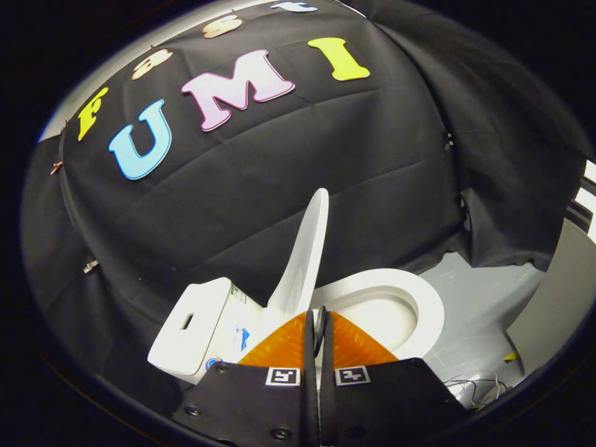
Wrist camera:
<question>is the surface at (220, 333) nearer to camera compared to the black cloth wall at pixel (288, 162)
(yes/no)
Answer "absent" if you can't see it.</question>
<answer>yes</answer>
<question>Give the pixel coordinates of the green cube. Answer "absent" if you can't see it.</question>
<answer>absent</answer>
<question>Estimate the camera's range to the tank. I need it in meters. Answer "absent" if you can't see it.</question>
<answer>Roughly 0.355 m from the viewpoint.</answer>
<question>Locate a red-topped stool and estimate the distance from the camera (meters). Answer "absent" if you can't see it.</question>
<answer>absent</answer>
